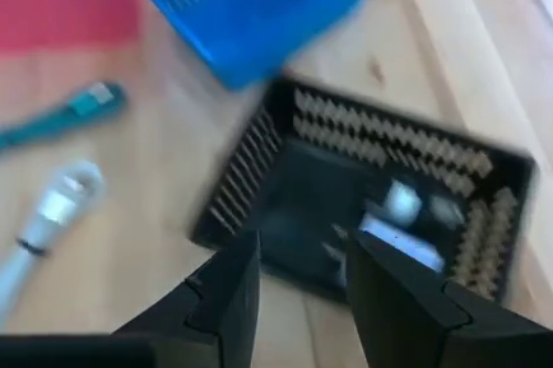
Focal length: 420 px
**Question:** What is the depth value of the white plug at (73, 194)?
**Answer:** 26.6cm

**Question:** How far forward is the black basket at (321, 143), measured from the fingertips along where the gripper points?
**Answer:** 17.1cm

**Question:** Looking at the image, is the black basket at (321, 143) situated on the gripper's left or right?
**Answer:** Right

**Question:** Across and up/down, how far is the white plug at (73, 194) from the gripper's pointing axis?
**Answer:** Left by 13.8cm and down by 4.7cm

